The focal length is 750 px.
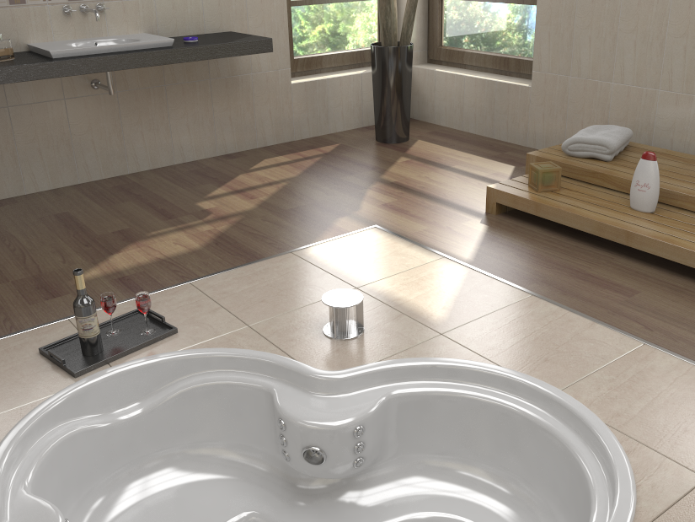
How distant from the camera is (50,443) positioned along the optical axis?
2251 mm

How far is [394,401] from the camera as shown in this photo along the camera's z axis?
2.43m

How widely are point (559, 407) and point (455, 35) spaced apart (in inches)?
152

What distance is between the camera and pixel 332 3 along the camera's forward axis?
534 cm

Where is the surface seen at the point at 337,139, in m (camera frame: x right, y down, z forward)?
(-0.07, -0.86, 5.28)

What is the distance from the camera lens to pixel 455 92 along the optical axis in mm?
5374

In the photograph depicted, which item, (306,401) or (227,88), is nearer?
(306,401)

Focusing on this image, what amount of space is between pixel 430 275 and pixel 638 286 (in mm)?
840

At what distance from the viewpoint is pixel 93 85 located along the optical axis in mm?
4322

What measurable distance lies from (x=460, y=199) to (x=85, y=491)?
7.89 feet

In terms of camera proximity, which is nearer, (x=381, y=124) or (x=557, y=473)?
(x=557, y=473)

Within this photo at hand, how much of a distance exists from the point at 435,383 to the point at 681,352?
0.84 metres

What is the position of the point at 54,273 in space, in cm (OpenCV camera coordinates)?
(-126, 5, 326)

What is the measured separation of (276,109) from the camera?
5.11 meters

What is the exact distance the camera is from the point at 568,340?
2598 mm

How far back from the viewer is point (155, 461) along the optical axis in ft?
8.47

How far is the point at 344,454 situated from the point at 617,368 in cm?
93

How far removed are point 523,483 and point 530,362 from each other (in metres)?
0.39

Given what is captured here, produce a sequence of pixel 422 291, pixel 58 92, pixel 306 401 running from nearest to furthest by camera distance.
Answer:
pixel 306 401
pixel 422 291
pixel 58 92

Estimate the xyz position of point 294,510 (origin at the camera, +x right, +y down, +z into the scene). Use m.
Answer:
(-0.17, 0.81, 2.43)

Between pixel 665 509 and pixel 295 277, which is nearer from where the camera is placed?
pixel 665 509

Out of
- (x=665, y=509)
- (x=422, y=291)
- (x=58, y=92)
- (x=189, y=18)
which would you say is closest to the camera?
(x=665, y=509)

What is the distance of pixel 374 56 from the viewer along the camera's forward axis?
16.2 ft
